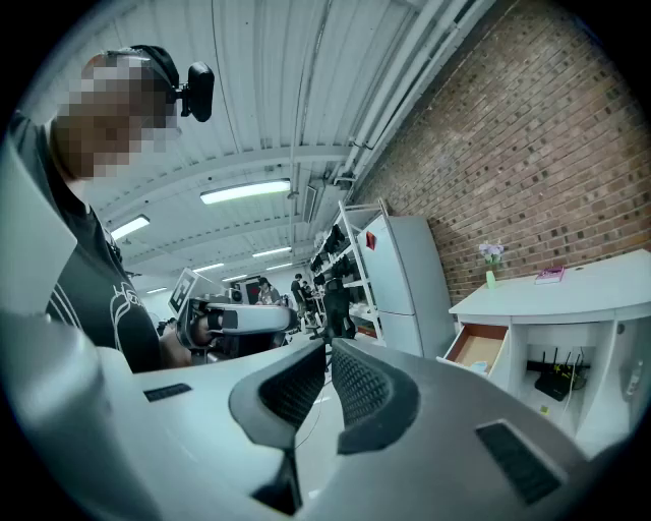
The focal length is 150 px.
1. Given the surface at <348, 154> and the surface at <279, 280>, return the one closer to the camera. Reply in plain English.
Between the surface at <279, 280> and the surface at <348, 154>, the nearer to the camera turns out to be the surface at <348, 154>.
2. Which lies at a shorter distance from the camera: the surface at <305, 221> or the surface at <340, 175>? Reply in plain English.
In the comparison between the surface at <305, 221> and the surface at <340, 175>, the closer to the camera is the surface at <340, 175>.
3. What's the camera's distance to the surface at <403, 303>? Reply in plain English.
The image puts the surface at <403, 303> at a depth of 1.23 meters.
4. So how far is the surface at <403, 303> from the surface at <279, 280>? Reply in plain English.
The distance of the surface at <403, 303> from the surface at <279, 280> is about 4.47 meters.
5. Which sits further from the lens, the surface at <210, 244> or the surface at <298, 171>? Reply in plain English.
Of the surface at <298, 171> and the surface at <210, 244>, the one sitting further away is the surface at <210, 244>.
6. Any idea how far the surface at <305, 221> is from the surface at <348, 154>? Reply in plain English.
The surface at <305, 221> and the surface at <348, 154> sit about 1.87 meters from each other.
